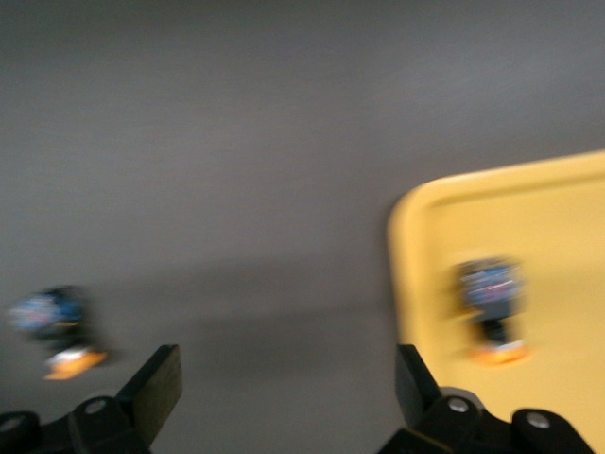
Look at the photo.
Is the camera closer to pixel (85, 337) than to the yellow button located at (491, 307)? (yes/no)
no

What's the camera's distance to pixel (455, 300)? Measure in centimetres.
30.3 cm

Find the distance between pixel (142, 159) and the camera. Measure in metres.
0.315 m

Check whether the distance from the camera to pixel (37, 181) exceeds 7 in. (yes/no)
yes

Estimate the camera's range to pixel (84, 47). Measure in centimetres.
30.4 cm

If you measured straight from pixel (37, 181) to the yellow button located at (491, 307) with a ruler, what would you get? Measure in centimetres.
40.1 cm

